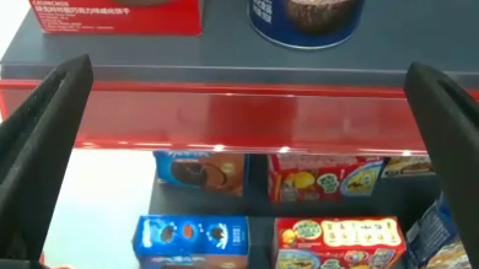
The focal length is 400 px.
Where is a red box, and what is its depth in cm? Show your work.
Location: (354, 246)
Edge pixels: (274, 246), (405, 244)
Size in the image = √((405 − 274)² + (246 − 244)²) = 131 px
Real size ≈ 15.4 cm
Distance from the camera = focal length × real size / size in the image = 400 × 15.4 / 131 = 47.0 cm
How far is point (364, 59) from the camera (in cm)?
21.9
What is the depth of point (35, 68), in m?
0.222
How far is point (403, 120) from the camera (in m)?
0.218
